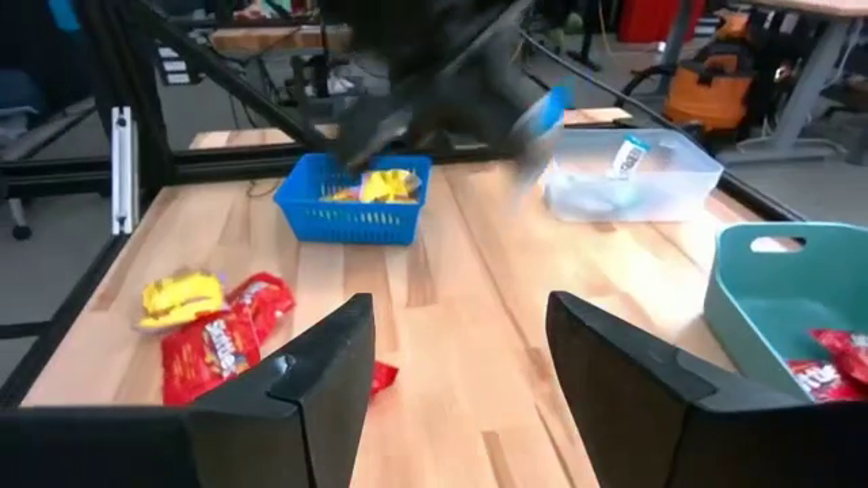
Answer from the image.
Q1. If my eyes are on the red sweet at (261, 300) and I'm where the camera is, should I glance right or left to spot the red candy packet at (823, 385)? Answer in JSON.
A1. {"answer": "right"}

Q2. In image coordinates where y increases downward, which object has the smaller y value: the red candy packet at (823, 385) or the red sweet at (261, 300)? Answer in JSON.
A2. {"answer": "the red sweet"}

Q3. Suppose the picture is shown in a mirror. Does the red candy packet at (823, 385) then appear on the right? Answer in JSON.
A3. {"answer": "no"}

